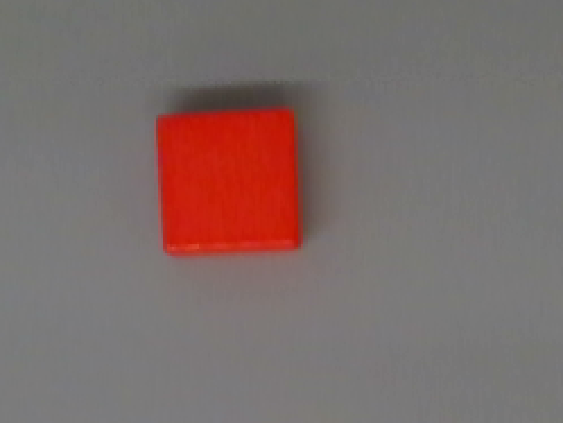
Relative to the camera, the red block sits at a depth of 44.3cm.
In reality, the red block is 4.4cm wide.
